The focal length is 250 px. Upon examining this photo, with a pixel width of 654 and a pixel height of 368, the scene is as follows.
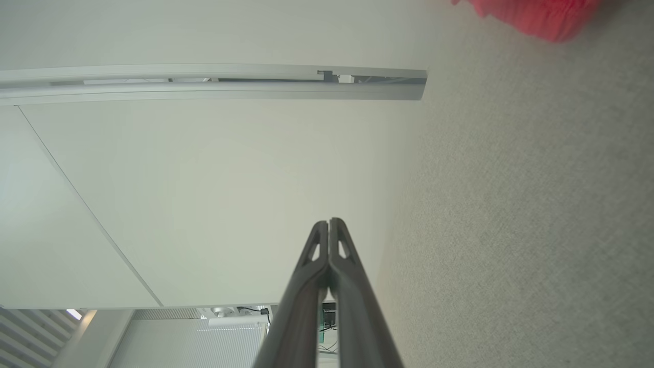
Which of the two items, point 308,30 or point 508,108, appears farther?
point 308,30

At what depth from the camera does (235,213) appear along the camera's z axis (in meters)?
0.817

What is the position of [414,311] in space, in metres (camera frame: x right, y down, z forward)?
(0.120, 0.145, 0.342)

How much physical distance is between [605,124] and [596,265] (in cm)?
6.9

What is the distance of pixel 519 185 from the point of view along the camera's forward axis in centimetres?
16.7

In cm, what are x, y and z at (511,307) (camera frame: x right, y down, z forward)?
(12.8, 7.1, 17.1)

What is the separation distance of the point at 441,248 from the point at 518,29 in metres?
0.197

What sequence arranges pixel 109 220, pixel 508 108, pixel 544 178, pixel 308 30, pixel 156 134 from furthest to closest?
1. pixel 109 220
2. pixel 156 134
3. pixel 308 30
4. pixel 508 108
5. pixel 544 178

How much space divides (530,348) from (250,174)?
27.62 inches

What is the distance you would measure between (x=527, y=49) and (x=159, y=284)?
1.247 metres

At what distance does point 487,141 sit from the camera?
0.654 feet

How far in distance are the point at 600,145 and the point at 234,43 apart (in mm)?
632

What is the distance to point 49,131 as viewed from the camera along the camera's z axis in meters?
0.632

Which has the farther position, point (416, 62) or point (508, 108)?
point (416, 62)

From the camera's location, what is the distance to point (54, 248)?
0.827 metres

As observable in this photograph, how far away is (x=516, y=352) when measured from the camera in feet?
0.545

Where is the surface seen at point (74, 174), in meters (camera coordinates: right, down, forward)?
(-0.730, -0.089, 0.707)

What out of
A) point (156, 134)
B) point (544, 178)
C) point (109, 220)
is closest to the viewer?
point (544, 178)

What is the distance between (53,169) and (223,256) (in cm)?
55.2

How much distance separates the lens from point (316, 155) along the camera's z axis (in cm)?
70.8

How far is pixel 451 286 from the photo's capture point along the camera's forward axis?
246 millimetres

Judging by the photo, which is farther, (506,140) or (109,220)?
(109,220)

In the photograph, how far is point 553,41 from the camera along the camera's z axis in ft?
0.464
